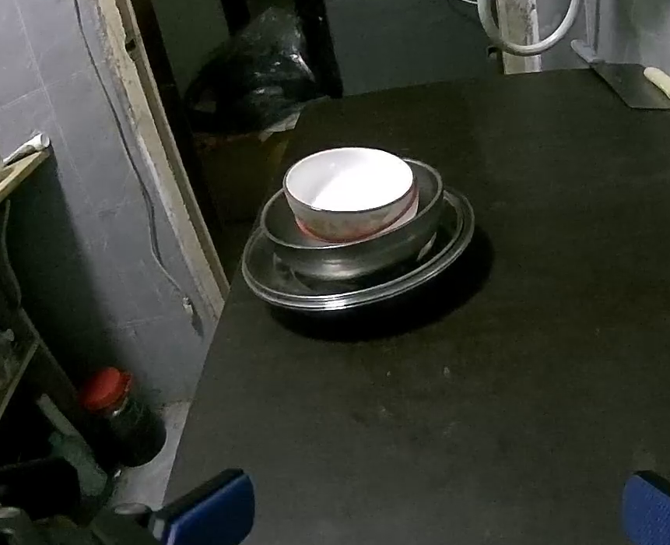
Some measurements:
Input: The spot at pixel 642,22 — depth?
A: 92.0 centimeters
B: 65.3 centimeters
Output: B
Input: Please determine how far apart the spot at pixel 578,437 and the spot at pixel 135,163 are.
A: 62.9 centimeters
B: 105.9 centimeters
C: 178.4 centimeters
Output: B
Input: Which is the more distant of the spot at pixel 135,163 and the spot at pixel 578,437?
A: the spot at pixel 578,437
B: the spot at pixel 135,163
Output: B
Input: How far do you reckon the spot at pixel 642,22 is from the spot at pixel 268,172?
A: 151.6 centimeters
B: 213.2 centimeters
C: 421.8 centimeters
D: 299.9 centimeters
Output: A
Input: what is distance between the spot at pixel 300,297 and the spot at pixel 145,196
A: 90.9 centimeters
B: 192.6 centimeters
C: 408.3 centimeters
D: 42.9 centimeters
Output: A
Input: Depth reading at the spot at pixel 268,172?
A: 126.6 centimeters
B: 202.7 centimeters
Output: B
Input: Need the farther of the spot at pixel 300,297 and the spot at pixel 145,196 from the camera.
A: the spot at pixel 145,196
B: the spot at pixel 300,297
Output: A
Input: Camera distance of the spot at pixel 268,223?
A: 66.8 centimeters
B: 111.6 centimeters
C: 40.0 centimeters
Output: C
